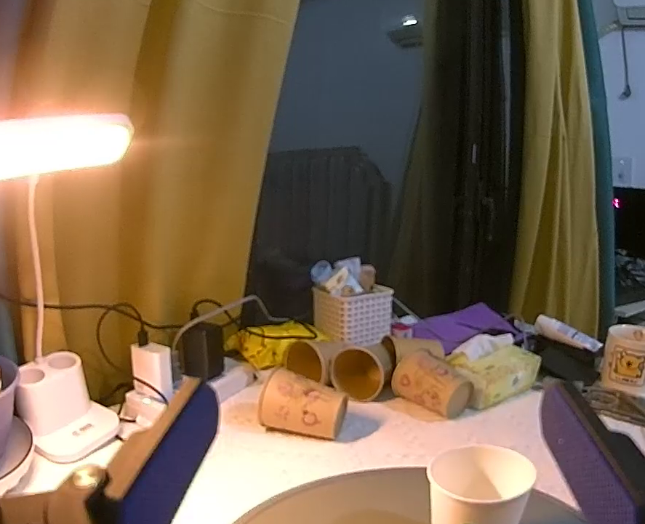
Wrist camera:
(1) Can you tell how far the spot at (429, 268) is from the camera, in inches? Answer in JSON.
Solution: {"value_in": 53.4}
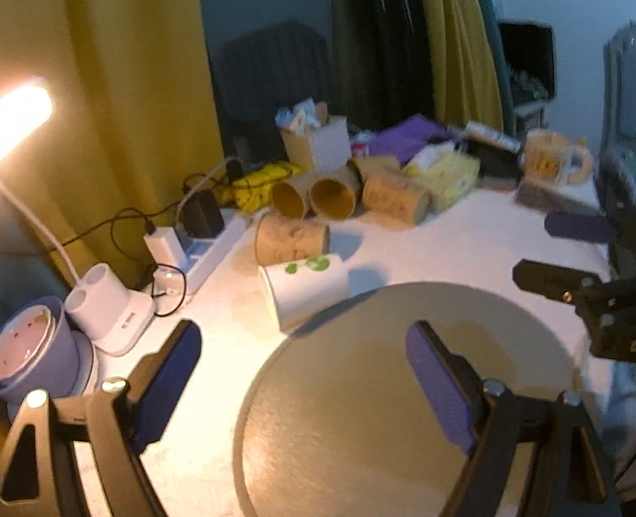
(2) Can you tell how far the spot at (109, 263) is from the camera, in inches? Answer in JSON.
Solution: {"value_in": 14.0}
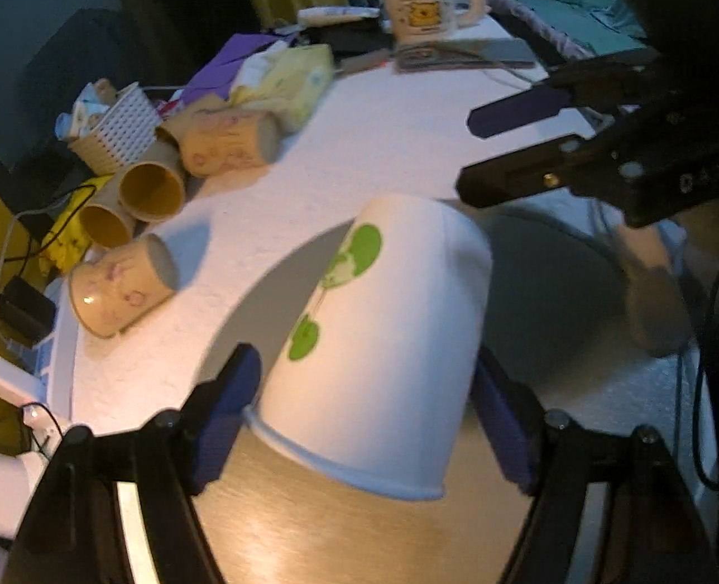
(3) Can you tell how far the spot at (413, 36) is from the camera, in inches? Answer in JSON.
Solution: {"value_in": 14.1}
